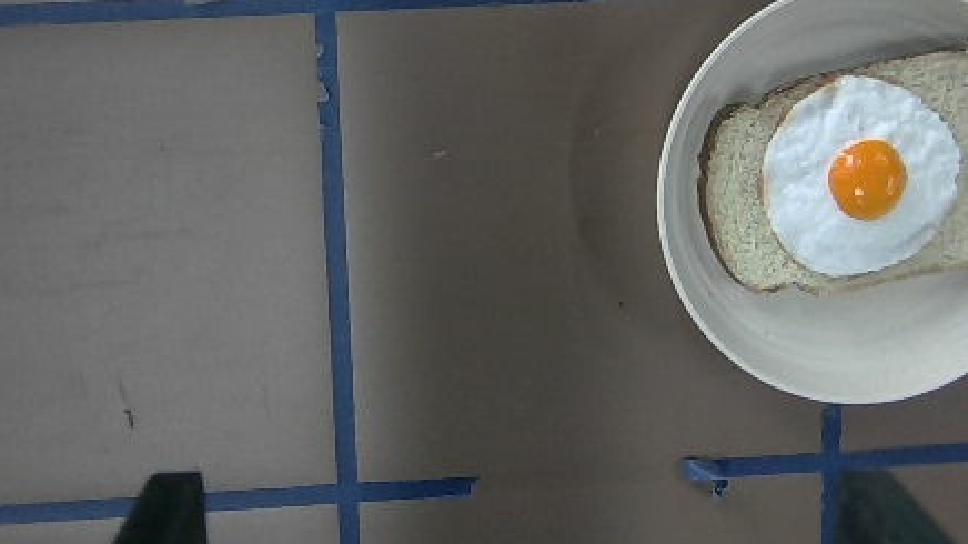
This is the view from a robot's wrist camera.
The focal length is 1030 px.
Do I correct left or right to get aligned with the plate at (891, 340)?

right

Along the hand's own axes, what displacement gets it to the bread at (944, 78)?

22.3 cm right / 4.4 cm up / 32.4 cm forward

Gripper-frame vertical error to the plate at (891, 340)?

8.3 cm down

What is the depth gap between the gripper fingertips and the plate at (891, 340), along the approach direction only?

approximately 33.2 cm

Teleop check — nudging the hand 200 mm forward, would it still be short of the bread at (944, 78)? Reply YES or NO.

YES

